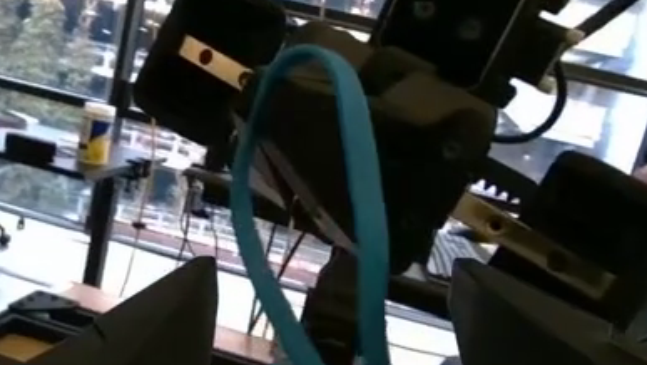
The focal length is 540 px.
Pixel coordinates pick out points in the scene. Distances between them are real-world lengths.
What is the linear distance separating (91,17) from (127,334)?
137.55 inches

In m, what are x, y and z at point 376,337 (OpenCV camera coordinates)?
(0.010, 0.029, 0.101)

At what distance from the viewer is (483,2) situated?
0.195 metres

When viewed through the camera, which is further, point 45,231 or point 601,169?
point 45,231

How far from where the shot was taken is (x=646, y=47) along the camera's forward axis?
3.049 meters

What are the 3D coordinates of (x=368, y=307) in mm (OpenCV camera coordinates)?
(8, 23, 101)

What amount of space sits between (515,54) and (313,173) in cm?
10.7

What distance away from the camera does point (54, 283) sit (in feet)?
8.445

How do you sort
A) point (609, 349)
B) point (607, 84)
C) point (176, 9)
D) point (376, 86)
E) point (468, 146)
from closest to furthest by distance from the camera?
point (609, 349) → point (468, 146) → point (376, 86) → point (176, 9) → point (607, 84)

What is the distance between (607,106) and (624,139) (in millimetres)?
212

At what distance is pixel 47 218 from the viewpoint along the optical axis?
3.184 metres

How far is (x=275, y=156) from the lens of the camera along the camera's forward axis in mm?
129

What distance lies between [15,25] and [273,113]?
144.00 inches

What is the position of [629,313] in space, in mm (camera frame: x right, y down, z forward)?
(86, 37, 159)

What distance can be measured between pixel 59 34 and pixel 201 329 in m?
3.550

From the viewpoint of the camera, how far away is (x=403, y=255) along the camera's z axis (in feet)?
0.546

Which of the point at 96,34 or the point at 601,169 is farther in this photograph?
the point at 96,34

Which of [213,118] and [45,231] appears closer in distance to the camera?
[213,118]

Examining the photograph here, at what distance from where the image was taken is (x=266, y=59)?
0.215 meters

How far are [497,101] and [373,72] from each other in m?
0.052

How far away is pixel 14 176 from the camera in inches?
123.92

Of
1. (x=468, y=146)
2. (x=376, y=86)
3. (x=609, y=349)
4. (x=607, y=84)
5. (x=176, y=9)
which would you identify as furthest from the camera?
(x=607, y=84)

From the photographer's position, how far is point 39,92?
10.464 ft
